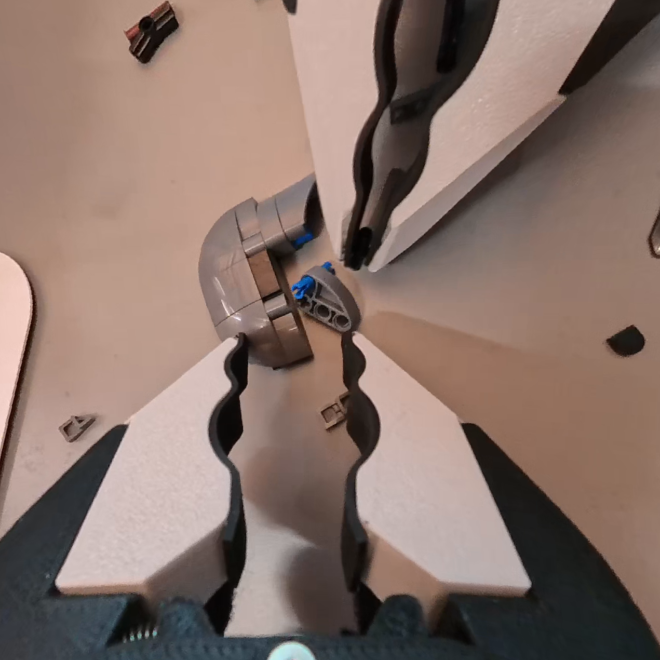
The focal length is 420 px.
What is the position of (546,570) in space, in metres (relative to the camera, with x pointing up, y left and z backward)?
(-0.038, -0.032, -0.063)

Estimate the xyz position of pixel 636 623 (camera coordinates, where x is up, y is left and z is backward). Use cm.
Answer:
(-4.1, -4.2, -5.6)

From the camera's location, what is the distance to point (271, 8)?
0.623 feet

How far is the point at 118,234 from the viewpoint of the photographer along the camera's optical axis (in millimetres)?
183

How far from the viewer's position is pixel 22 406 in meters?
0.17

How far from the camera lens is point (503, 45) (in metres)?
0.10

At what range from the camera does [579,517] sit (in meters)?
0.13

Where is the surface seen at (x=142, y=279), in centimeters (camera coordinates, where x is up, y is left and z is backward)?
(1.9, 8.2, -17.7)

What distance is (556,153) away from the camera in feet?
0.52

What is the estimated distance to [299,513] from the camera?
5.76 inches

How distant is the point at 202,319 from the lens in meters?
0.17

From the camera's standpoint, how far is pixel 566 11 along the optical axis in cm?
9.1
